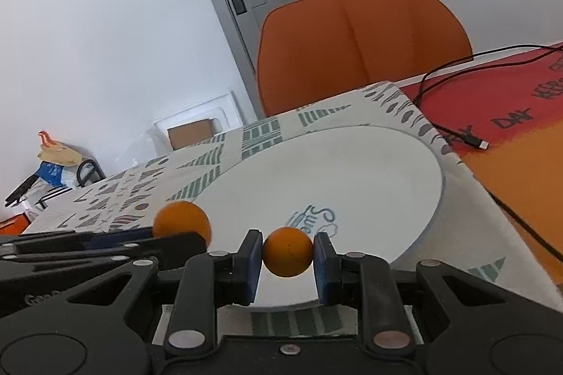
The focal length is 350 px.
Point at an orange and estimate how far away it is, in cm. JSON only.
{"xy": [286, 250], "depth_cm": 12.0}
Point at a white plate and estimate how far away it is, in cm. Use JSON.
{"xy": [364, 185], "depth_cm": 27.9}
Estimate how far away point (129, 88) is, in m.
1.667
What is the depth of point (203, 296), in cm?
7.2
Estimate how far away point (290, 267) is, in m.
0.120
